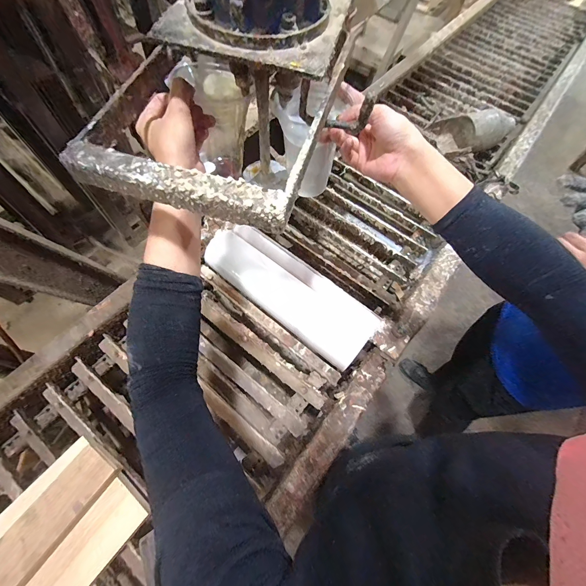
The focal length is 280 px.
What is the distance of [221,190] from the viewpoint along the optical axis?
21.3cm

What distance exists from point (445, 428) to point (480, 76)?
4.853ft

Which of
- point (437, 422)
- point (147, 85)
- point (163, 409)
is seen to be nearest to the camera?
point (163, 409)

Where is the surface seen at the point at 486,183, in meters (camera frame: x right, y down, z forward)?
(0.619, -0.351, 0.889)

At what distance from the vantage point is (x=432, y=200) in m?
0.330

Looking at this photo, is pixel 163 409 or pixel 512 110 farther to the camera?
pixel 512 110

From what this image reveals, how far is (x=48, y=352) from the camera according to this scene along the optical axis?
1.924ft

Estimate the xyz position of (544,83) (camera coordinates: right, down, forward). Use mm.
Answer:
(1105, -921, 1218)

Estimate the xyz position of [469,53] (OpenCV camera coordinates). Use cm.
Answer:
(82.5, -112.4, 130.0)

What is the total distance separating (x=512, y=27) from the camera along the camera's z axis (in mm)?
1440

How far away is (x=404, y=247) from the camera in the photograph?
31.15 inches

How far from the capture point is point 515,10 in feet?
5.079

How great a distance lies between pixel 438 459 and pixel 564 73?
72.94 inches

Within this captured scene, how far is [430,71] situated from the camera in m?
1.189

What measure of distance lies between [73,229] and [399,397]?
79.93 inches

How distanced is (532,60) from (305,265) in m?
1.609

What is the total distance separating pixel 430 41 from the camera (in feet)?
4.439

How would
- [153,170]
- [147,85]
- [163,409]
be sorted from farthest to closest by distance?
1. [147,85]
2. [163,409]
3. [153,170]

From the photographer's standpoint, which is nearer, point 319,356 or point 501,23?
point 319,356

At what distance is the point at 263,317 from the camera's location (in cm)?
69.0

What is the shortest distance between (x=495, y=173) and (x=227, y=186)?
3.347ft

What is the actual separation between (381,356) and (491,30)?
1874 mm

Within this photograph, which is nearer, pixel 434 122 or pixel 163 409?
pixel 163 409
